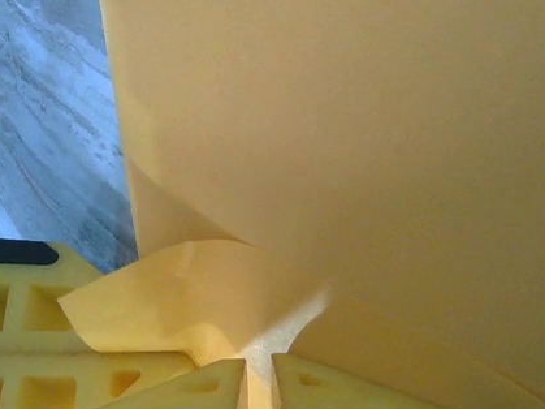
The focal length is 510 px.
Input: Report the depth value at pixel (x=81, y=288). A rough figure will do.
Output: 10 centimeters.
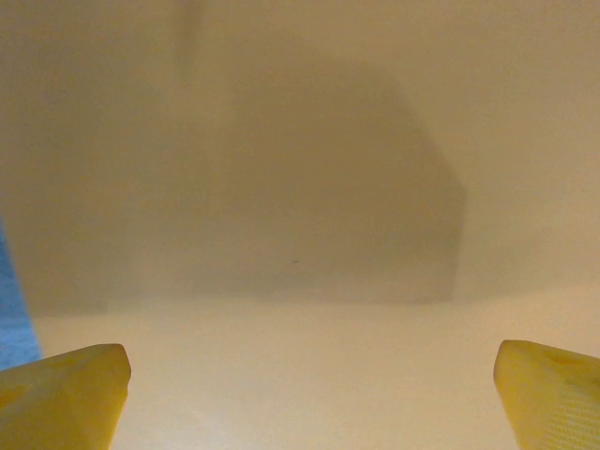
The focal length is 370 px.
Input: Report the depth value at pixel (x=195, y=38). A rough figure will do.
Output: 8 centimeters.
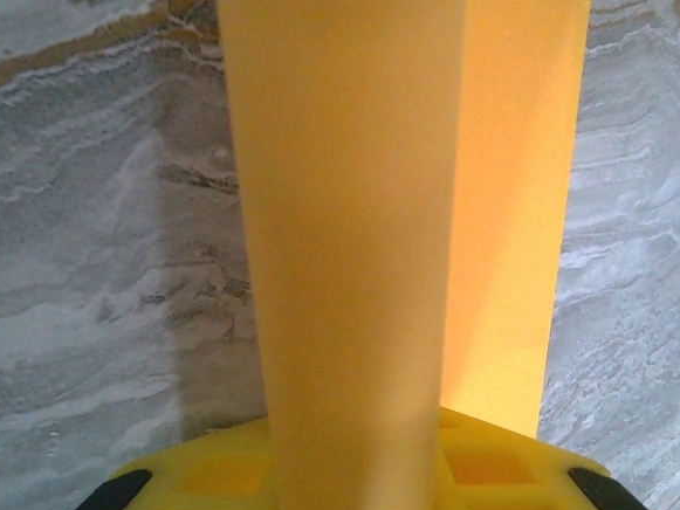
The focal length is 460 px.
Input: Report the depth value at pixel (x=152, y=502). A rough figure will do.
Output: 6 centimeters.
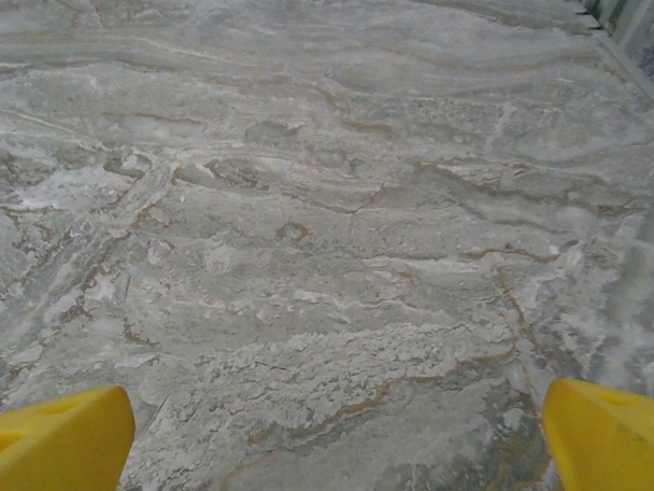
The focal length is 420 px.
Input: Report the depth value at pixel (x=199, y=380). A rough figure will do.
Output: 16 centimeters.
